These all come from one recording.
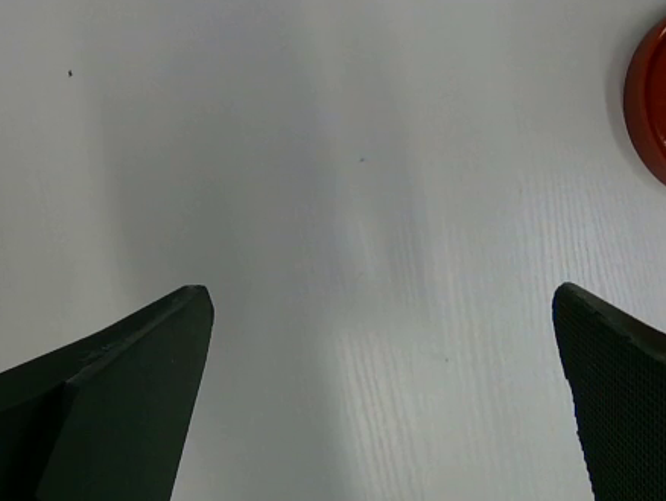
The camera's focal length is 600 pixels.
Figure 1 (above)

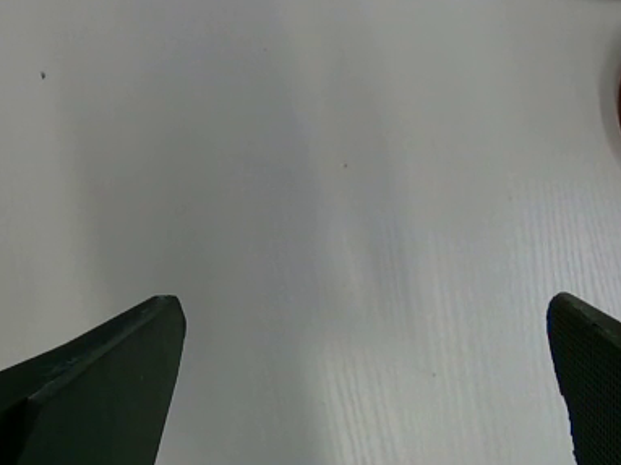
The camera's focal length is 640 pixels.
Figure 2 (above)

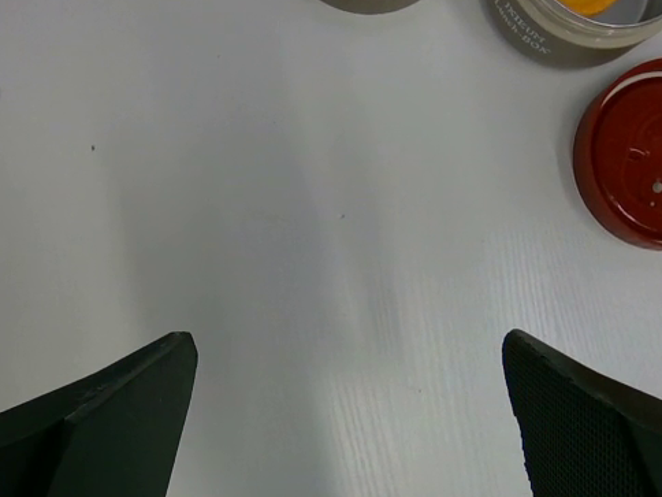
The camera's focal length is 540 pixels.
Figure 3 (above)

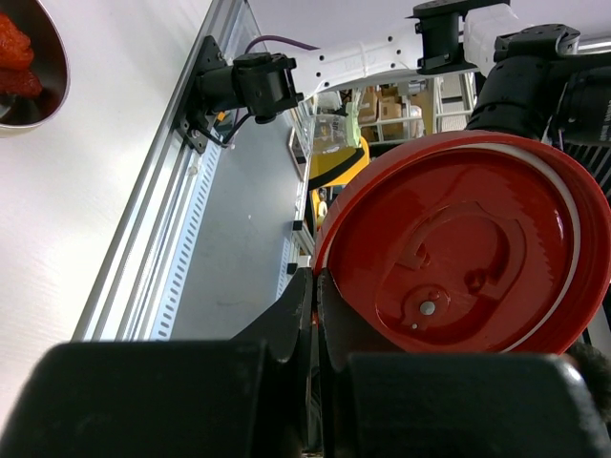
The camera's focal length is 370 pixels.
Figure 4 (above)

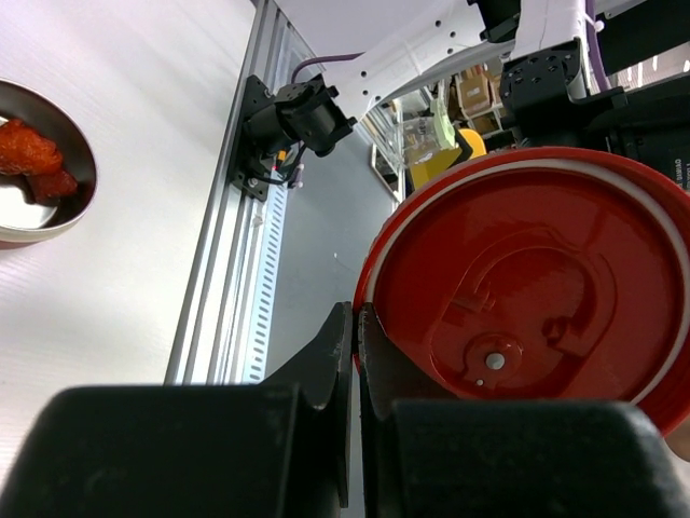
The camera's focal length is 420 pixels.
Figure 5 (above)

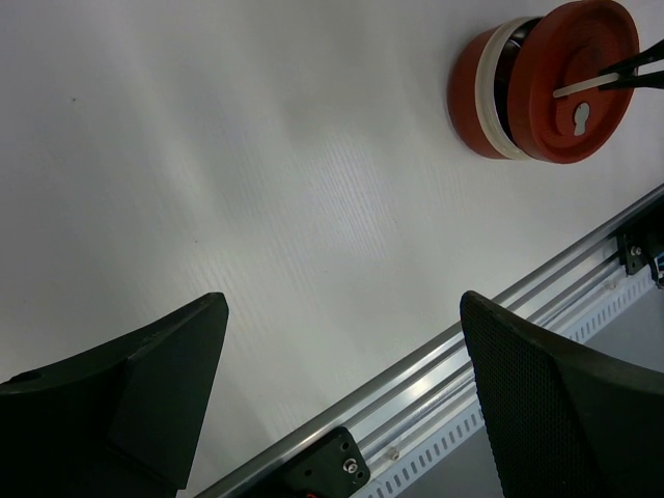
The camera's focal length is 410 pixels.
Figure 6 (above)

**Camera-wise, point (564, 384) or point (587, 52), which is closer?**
Of the two, point (564, 384) and point (587, 52), the one nearest the camera is point (564, 384).

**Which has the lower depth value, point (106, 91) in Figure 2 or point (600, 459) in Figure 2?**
Between point (106, 91) in Figure 2 and point (600, 459) in Figure 2, the lens is nearest to point (600, 459) in Figure 2.

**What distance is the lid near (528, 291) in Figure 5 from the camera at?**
The lid near (528, 291) in Figure 5 sits 15.2 cm from the camera.

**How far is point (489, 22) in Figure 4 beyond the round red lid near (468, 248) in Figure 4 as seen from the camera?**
The camera's distance to point (489, 22) in Figure 4 is greater than its distance to the round red lid near (468, 248) in Figure 4 by 29.2 cm.

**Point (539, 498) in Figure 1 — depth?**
Looking through the camera, point (539, 498) in Figure 1 is about 31.6 cm away.

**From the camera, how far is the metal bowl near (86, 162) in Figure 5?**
Along the camera's viewing axis, the metal bowl near (86, 162) in Figure 5 is 33.5 cm out.

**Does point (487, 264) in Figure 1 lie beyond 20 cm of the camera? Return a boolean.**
True

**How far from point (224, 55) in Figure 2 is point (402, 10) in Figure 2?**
Straight-line distance, point (402, 10) in Figure 2 to point (224, 55) in Figure 2: 9.3 cm.

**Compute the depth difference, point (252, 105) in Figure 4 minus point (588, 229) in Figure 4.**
Relative to the camera, point (252, 105) in Figure 4 is deeper than point (588, 229) in Figure 4 by 38.7 cm.

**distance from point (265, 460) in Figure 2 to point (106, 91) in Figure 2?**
The distance separating point (265, 460) in Figure 2 and point (106, 91) in Figure 2 is roughly 19.7 cm.

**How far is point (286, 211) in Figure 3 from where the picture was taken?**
Seen from the camera, point (286, 211) in Figure 3 lies at a depth of 32.1 cm.

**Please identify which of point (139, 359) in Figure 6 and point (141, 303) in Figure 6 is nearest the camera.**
Between point (139, 359) in Figure 6 and point (141, 303) in Figure 6, the lens is nearest to point (139, 359) in Figure 6.

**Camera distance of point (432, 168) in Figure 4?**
Point (432, 168) in Figure 4 is at a depth of 13.4 cm.

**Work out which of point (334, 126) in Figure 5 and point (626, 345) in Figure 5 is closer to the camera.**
Between point (334, 126) in Figure 5 and point (626, 345) in Figure 5, the lens is nearest to point (626, 345) in Figure 5.

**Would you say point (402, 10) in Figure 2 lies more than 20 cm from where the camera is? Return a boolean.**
True

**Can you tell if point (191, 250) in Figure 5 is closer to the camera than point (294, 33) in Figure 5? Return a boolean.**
True

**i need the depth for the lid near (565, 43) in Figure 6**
The lid near (565, 43) in Figure 6 appears at a camera distance of 28.1 cm.

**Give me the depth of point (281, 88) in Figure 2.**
The distance between the lens and point (281, 88) in Figure 2 is 31.8 cm.

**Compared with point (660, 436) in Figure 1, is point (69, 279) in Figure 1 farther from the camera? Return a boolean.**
True

